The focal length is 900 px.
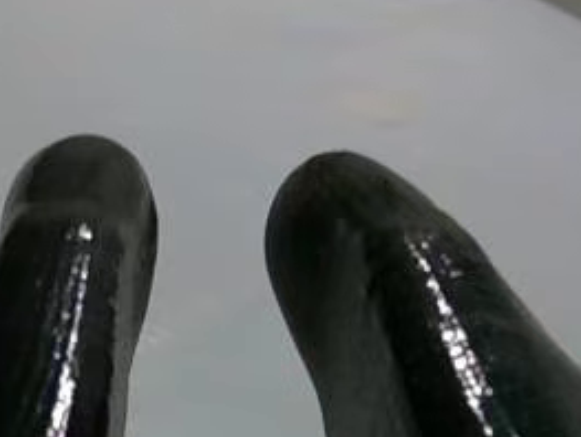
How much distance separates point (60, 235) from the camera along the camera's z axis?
72 millimetres

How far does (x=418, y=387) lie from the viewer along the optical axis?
0.068 meters

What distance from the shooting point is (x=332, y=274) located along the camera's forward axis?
0.087 metres

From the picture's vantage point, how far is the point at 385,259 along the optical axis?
78 mm

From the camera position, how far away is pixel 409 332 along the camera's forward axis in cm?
7.1

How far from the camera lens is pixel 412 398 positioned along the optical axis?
68mm

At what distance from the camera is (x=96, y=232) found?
0.075m
